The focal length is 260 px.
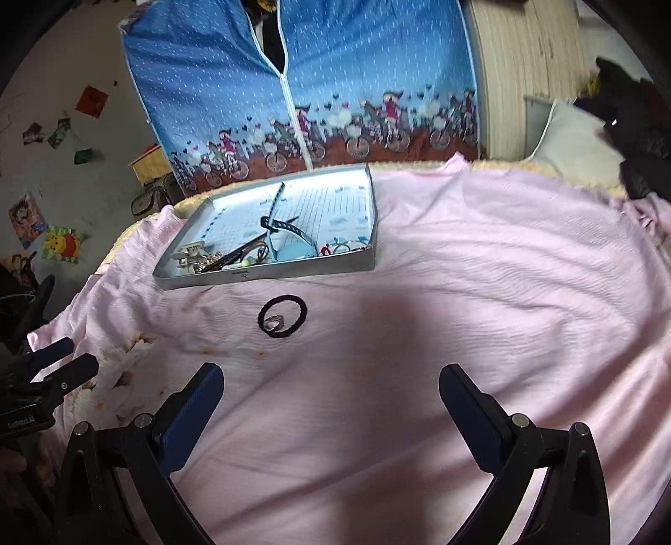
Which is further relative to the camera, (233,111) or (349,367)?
(233,111)

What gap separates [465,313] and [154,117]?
1.508 meters

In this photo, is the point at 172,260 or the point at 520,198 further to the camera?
the point at 172,260

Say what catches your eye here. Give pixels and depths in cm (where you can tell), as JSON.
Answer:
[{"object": "shiny ring", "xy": [274, 321]}, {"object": "tray", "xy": [268, 273], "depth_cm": 30.6}]

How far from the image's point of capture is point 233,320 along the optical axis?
278mm

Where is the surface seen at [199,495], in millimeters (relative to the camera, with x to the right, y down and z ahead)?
(-99, 152, 128)

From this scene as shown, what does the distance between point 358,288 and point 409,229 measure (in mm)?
114

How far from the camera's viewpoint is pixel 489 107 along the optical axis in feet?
2.426

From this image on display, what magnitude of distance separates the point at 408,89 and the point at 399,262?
885mm

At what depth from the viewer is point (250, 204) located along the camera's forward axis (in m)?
0.469

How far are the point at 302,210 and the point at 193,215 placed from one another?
23.6 cm

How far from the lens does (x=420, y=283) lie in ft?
0.813

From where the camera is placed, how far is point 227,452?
15.3 cm

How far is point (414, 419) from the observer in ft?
0.516

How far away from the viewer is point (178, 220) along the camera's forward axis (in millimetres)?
450

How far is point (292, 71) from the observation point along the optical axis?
719 mm

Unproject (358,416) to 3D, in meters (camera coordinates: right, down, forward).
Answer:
(0.019, 0.089, 0.169)

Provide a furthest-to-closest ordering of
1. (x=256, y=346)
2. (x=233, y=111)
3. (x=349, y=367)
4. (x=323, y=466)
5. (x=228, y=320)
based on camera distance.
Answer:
(x=233, y=111)
(x=228, y=320)
(x=256, y=346)
(x=349, y=367)
(x=323, y=466)
